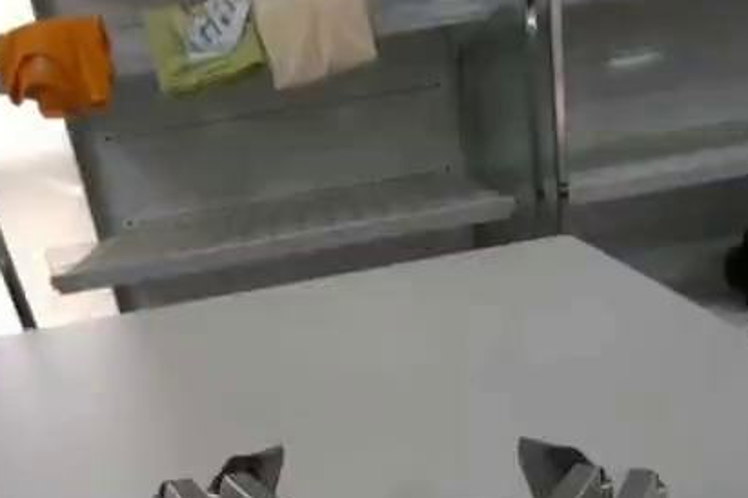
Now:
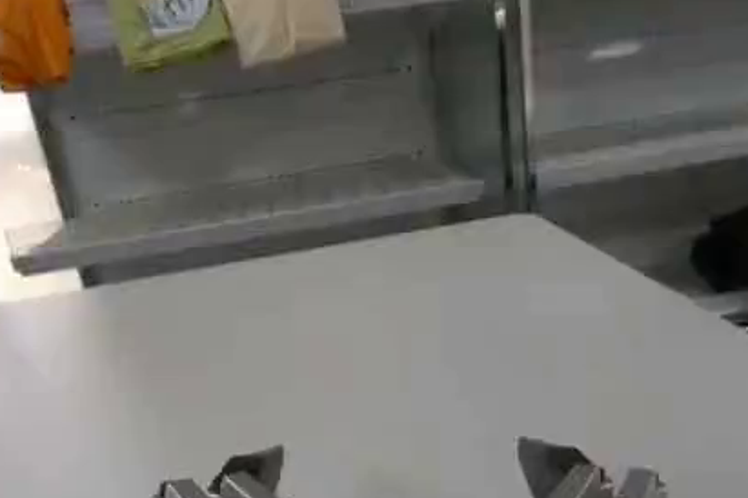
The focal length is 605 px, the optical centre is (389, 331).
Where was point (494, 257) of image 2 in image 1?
[536, 281]
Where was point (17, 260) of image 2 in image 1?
[55, 279]
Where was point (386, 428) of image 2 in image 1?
[445, 462]
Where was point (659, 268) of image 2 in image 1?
[689, 283]
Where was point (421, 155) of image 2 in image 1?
[449, 171]
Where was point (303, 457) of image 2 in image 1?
[364, 492]
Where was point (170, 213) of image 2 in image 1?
[202, 232]
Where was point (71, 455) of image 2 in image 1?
[134, 487]
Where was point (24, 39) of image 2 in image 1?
[66, 66]
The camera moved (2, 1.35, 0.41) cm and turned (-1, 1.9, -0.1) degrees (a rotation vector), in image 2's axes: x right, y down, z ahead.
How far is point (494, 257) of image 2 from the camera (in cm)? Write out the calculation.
In image 1: (536, 281)
Lens distortion: small
With the camera's turn undone = (536, 281) rotated by (1, -1.9, 0.1) degrees = (515, 271)
Parallax in x = 515 - 494 = 21 px
Pixels from centre = 515 - 389 = 126 px
Depth = (focal length × move right - pixels from centre × move ahead) / parallax = (605 × 2 - 126 × 0.41) / 21 = (1210 - 51.66) / 21 = 1158.34 / 21 = 55.2 cm
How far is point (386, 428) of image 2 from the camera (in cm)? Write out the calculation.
In image 1: (445, 462)
Lens distortion: small
With the camera's turn undone = (445, 462) rotated by (1, -1.9, 0.1) degrees = (424, 451)
Parallax in x = 424 - 386 = 38 px
Pixels from centre = 424 - 389 = 35 px
Depth = (focal length × move right - pixels from centre × move ahead) / parallax = (605 × 2 - 35 × 0.41) / 38 = (1210 - 14.35) / 38 = 1195.65 / 38 = 31.5 cm
